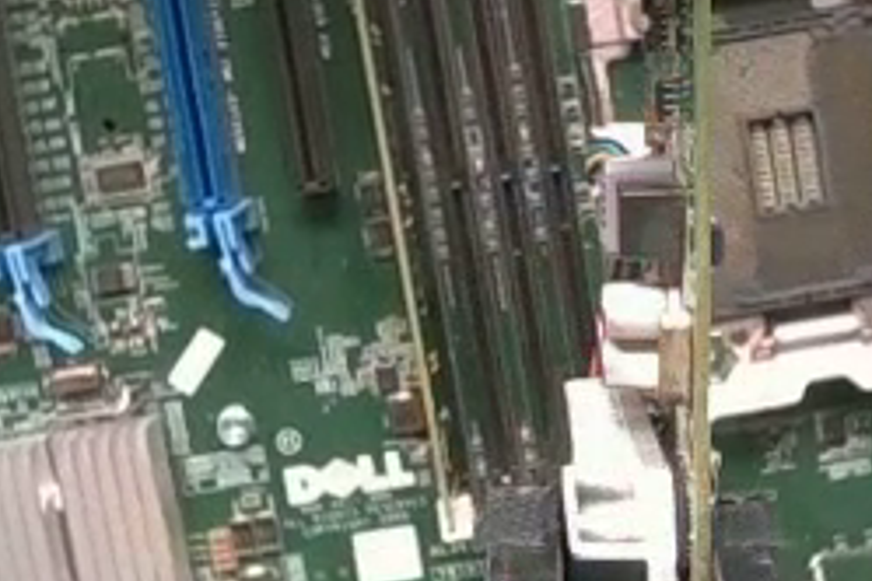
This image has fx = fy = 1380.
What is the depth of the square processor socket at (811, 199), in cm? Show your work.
True size ≈ 5.9 cm
Endpoints: (797, 19), (820, 305)
Size in pixels = √((820 − 797)² + (305 − 19)²) = 287 px
Depth = focal length × true size / size in pixels = 1380 × 5.9 / 287 = 28.4 cm
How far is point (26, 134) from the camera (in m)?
0.280
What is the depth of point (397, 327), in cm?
28.4
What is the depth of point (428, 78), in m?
0.278
